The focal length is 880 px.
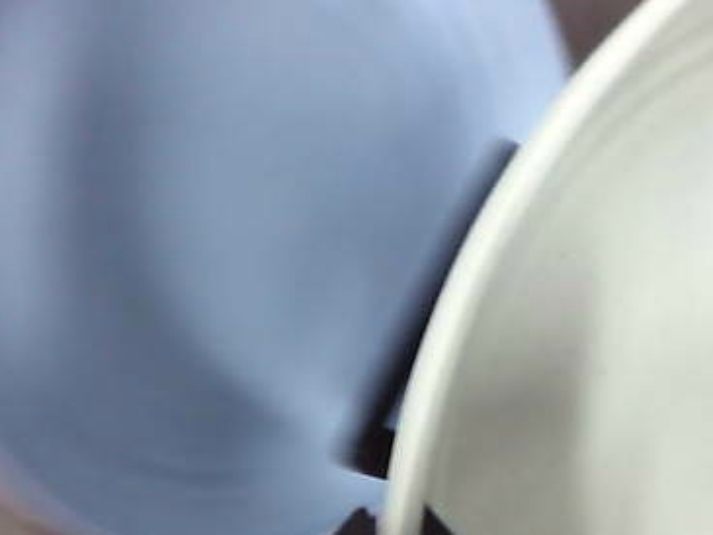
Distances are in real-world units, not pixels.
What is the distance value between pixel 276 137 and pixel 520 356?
141mm

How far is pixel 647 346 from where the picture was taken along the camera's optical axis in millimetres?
152

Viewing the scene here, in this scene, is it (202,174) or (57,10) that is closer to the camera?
(57,10)

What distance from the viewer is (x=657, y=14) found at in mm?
107

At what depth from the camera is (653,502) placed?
0.16m

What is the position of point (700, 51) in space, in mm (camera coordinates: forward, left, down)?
(133, -51, -32)

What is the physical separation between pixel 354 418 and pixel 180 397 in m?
0.06

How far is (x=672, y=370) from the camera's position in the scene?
15.6 cm

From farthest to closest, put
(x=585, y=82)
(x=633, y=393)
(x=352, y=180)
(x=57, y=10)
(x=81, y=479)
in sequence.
(x=352, y=180)
(x=81, y=479)
(x=57, y=10)
(x=633, y=393)
(x=585, y=82)

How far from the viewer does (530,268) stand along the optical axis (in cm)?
13.4

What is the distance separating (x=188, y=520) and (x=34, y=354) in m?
0.07

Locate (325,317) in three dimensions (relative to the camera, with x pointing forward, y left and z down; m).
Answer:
(0.283, 0.010, 0.016)

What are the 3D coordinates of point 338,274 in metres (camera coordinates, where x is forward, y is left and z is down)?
(0.282, 0.006, 0.002)

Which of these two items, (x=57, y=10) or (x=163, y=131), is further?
(x=163, y=131)

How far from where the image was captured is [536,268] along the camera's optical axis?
0.444 ft

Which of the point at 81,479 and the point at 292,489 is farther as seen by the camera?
the point at 292,489

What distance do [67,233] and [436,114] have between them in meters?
0.12

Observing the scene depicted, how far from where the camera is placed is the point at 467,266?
10.0cm

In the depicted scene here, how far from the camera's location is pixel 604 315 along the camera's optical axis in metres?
0.15

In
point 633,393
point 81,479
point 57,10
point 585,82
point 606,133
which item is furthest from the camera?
point 81,479

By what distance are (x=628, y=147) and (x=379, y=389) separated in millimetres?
168

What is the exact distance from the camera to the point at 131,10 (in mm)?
229

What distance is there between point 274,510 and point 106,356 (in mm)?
76
